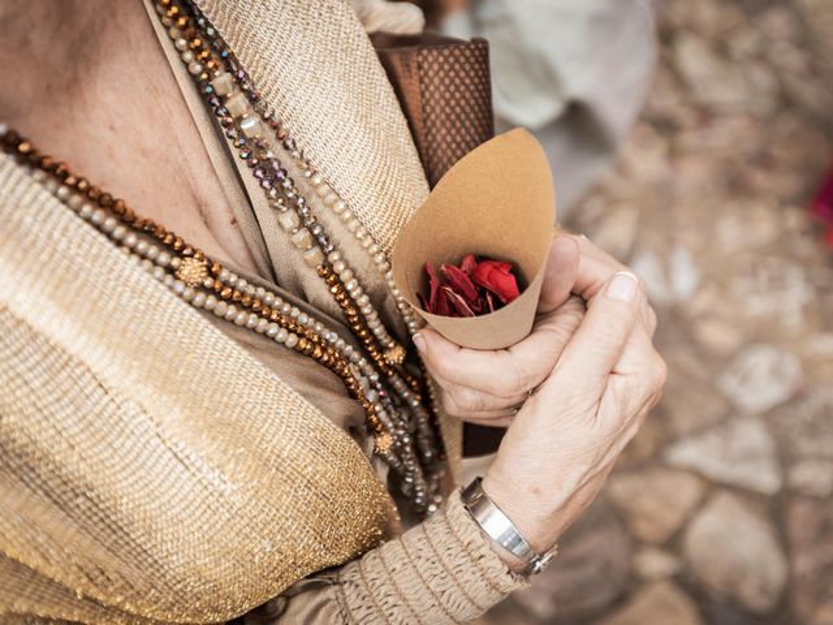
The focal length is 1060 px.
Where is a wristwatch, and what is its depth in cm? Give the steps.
Position in the image: (503, 527)
Endpoints: (464, 490), (543, 569)
Apparent size = sqrt((543 - 464)^2 + (569 - 490)^2) = 112 px
True size ≈ 5.4 cm
Distance from the camera = focal length * true size / apparent size = 1060 * 5.4 / 112 = 51.1 cm
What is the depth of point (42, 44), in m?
0.453
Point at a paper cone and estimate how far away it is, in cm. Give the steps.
Position in the image: (488, 228)
Endpoints: (452, 340), (517, 129)
Apparent size = sqrt((517 - 452)^2 + (340 - 129)^2) = 221 px
True size ≈ 10.0 cm
Distance from the camera = focal length * true size / apparent size = 1060 * 10.0 / 221 = 48.0 cm
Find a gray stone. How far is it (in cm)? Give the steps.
Position in the image: (737, 554)
Endpoints: (704, 508), (773, 607)
Apparent size = sqrt((773 - 704)^2 + (607 - 508)^2) = 121 px
True size ≈ 10.5 cm
Distance from the camera = focal length * true size / apparent size = 1060 * 10.5 / 121 = 92.0 cm
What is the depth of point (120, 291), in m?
0.435
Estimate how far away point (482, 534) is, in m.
0.503
